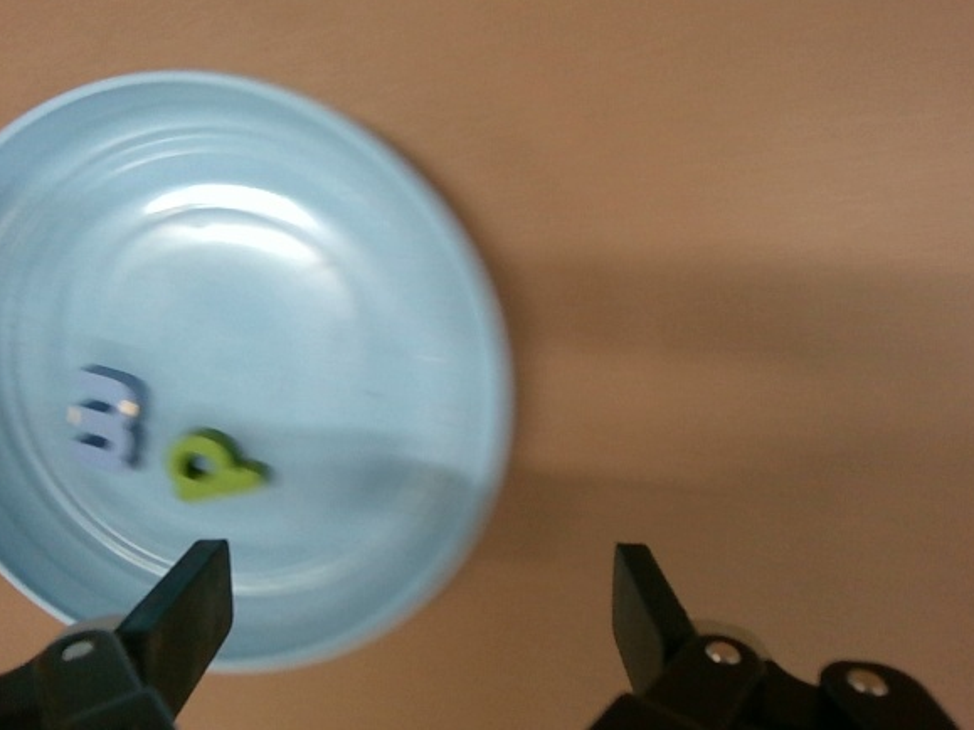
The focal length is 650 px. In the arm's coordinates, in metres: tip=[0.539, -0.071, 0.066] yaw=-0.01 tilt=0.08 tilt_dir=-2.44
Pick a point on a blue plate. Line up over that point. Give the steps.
Blue plate: pixel (407, 310)
Going straight down, the gripper lands at: (442, 495)
Error right in the picture ≈ -0.012 m
Error up in the picture ≈ 0.062 m
Picture right, in the arm's axes = (cos(yaw), sin(yaw)) = (cos(-0.01), sin(-0.01)) = (1.000, -0.010)
Picture up, in the arm's axes = (-sin(yaw), cos(yaw)) = (0.010, 1.000)
Move = error right × picture right + error up × picture up = -0.012 × (1.000, -0.010) + 0.062 × (0.010, 1.000) = (-0.011, 0.062) m
New position = tip + move = (0.539, -0.071) + (-0.011, 0.062) = (0.528, -0.009) m
Length of the move = √((-0.011)² + 0.062²) = 0.063 m
Lined up before the move (within 0.02 m)? 0.063 ≥ 0.02, so no
